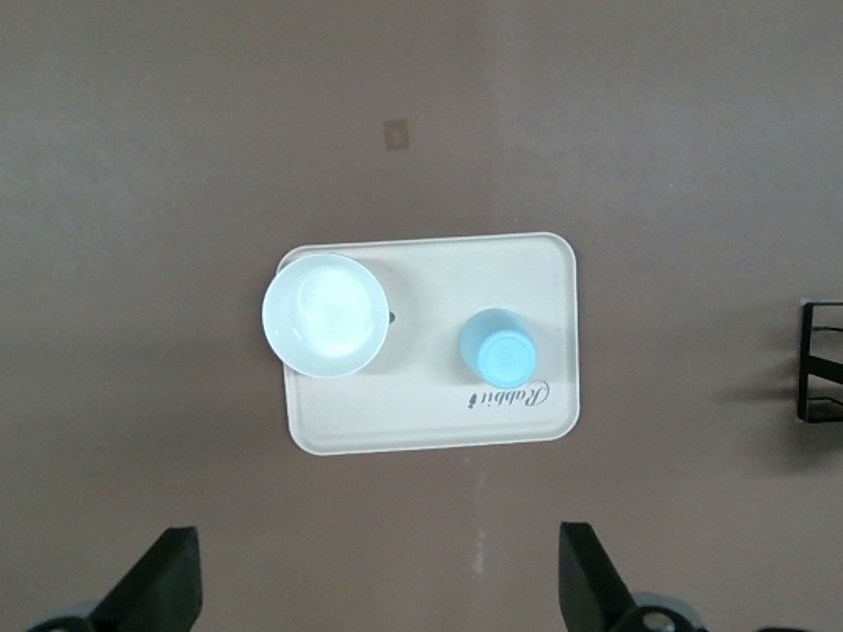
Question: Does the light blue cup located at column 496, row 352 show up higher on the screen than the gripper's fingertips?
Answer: Yes.

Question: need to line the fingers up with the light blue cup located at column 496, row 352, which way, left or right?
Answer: Right.

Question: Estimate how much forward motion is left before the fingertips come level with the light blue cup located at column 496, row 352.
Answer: Approx. 386 mm.

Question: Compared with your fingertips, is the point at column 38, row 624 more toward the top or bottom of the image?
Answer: Bottom.

